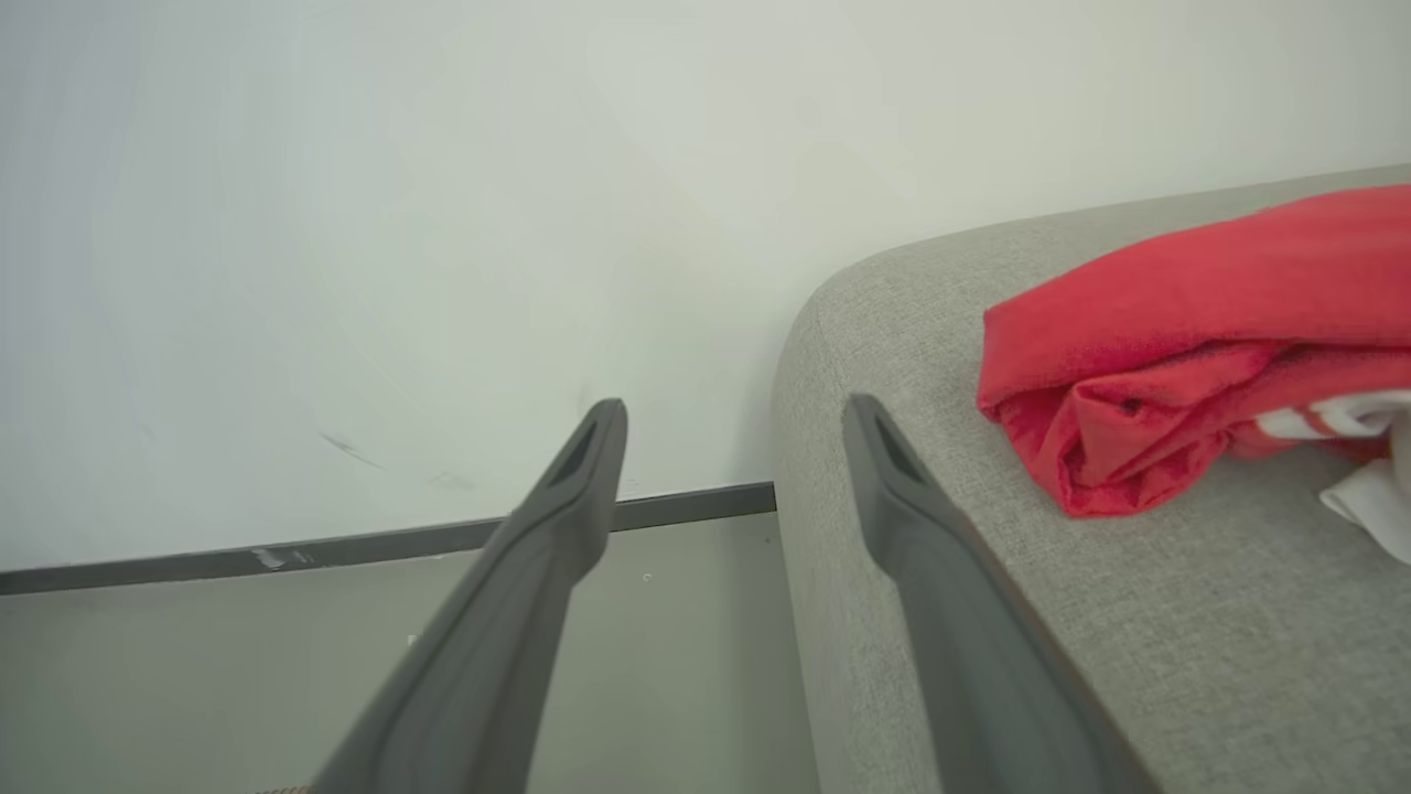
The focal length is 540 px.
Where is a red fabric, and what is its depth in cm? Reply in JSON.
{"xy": [1231, 321], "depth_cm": 12.3}
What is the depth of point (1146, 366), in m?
0.141
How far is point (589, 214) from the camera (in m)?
0.389
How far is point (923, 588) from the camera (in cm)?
7.4
